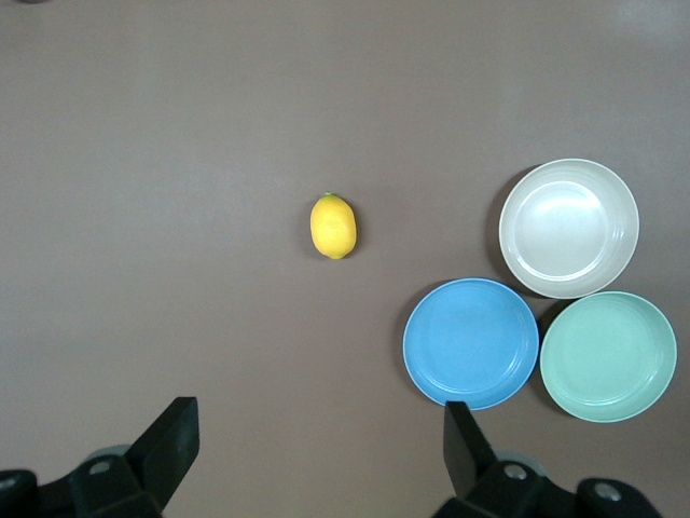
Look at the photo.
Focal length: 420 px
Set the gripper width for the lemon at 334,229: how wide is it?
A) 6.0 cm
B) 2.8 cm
A)

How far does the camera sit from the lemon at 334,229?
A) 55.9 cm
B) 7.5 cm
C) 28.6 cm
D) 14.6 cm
A)

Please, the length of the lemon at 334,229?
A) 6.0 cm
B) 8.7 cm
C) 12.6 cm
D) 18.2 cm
B)

